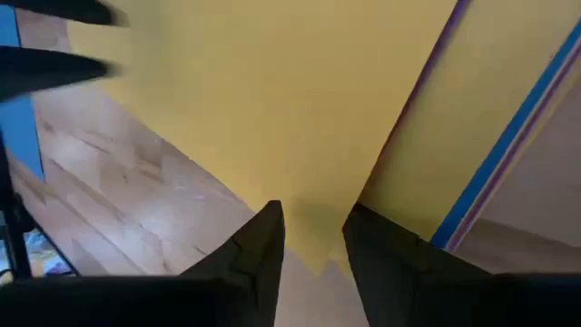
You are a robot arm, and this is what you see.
### Which one is more in the foreground, the spot at pixel (509,126) or the top yellow sheet at (271,108)?
A) the top yellow sheet at (271,108)
B) the spot at pixel (509,126)
B

### Say which is nearer to the lens: the spot at pixel (197,241) or the spot at pixel (72,68).
A) the spot at pixel (72,68)
B) the spot at pixel (197,241)
A

### Estimate the camera's range to the spot at pixel (116,224).
A) 8.2 centimeters
B) 14.6 centimeters
C) 26.0 centimeters
D) 4.6 centimeters
C

### Check whether the distance from the camera to the spot at pixel (444,170) is below 20 centimeters.
A) Yes
B) No
A

### please estimate depth for the spot at pixel (192,126)
A) 7.1 centimeters
B) 10.6 centimeters
C) 15.8 centimeters
D) 23.6 centimeters
C

